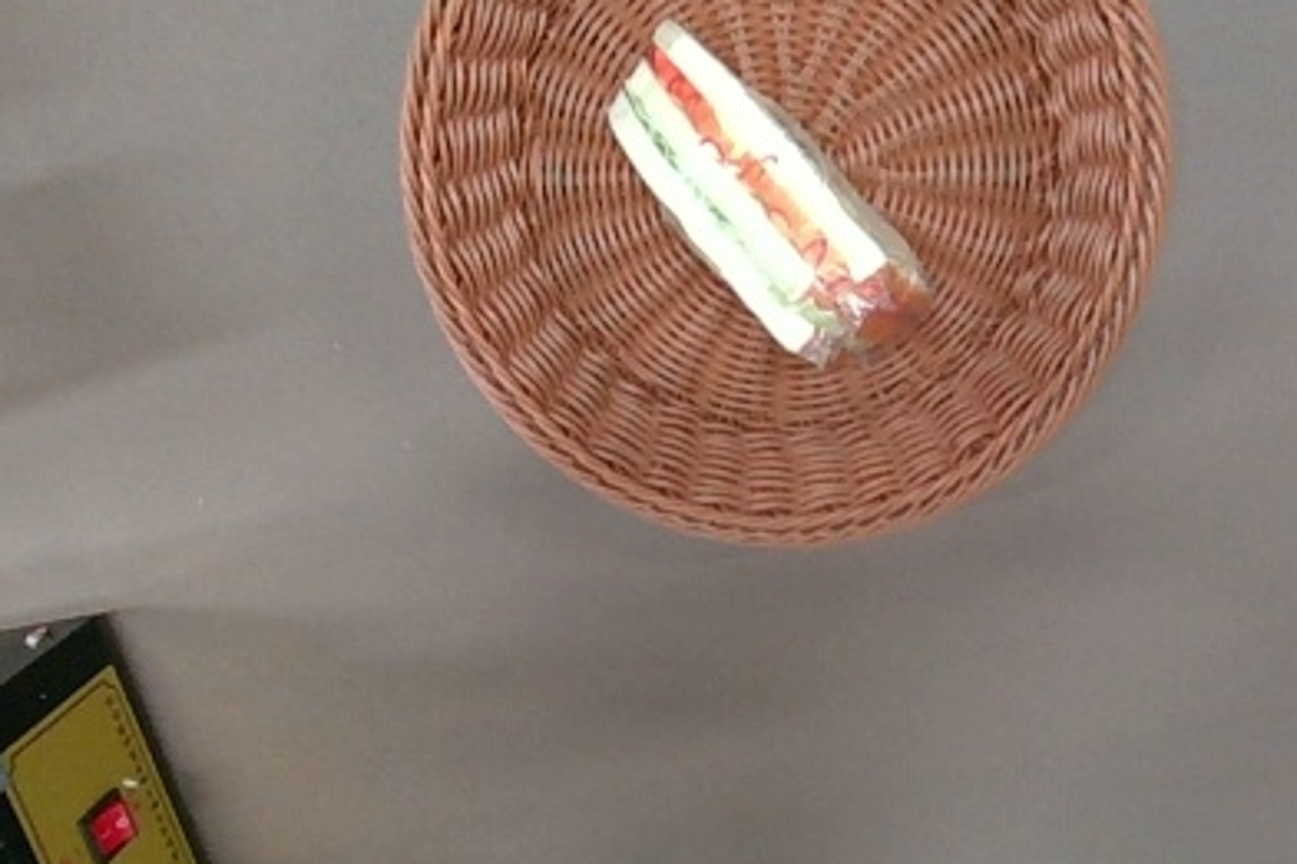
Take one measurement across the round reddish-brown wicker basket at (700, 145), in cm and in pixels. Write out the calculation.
Real span ≈ 28.9 cm
Endpoints: (405, 145), (1169, 145)
Span in the image = 1169 − 405 = 764 px
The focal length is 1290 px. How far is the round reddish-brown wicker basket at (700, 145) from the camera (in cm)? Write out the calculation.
Distance from the camera = focal length × real span ÷ span in the image = 1290 × 28.9 ÷ 764 = 48.8 cm
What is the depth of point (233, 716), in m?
0.640
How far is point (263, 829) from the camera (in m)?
0.663
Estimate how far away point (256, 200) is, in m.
0.550
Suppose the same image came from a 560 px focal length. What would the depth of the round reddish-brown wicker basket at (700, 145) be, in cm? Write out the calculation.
Distance from the camera = focal length × real span ÷ span in the image = 560 × 28.9 ÷ 764 = 21.2 cm
